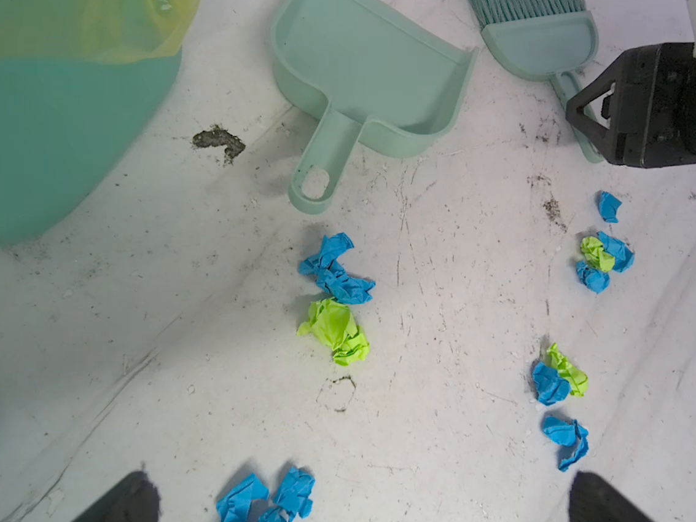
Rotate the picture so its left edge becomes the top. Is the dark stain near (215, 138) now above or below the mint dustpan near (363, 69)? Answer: Above.
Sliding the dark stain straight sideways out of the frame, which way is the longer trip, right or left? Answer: Right.
